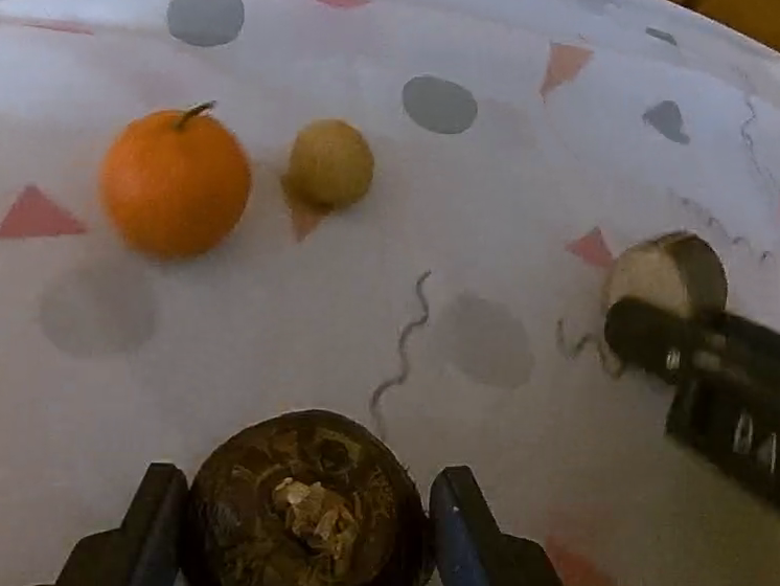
Of the dark fruit located at <302, 538> and the small tan round fruit located at <331, 164>, the narrower object in reality is the small tan round fruit.
In image terms, the vertical direction the small tan round fruit located at <331, 164> must move to reach the dark fruit located at <302, 538> is down.
Relative to the small tan round fruit located at <331, 164>, the dark fruit located at <302, 538> in camera depth is closer.
